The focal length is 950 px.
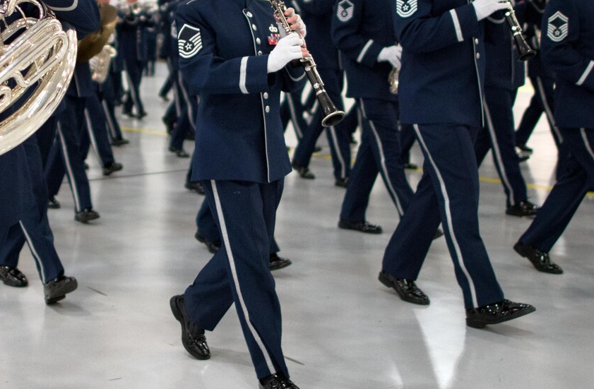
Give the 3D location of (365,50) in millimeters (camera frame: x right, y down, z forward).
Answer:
(459, -972, 6398)

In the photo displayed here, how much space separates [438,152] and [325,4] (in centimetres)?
396

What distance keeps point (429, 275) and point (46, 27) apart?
133 inches

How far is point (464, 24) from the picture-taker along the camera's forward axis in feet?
14.3

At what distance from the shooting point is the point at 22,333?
449cm

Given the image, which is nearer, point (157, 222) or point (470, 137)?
point (470, 137)

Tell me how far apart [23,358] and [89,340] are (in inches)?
13.8

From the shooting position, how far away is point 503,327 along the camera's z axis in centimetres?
474

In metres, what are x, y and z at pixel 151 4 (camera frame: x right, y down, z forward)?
(-3.14, -4.09, 20.16)

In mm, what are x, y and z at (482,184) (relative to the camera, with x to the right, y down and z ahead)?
(1641, -102, 8634)

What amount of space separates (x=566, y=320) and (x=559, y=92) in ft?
4.07

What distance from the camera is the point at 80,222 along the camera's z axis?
686 centimetres

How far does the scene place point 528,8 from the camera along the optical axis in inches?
343

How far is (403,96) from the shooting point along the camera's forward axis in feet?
15.1

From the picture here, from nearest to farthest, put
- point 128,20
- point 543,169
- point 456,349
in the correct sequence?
point 456,349 → point 543,169 → point 128,20

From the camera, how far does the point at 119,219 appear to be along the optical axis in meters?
6.99

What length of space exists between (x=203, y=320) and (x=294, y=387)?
65 cm

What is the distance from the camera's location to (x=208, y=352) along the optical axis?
4.24m

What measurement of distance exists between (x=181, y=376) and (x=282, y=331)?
0.50m

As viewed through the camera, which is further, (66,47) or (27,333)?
(27,333)

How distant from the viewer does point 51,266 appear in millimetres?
4920

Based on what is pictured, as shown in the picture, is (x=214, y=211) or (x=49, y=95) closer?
(x=49, y=95)

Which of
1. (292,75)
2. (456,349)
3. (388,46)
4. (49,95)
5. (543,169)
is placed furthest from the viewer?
(543,169)
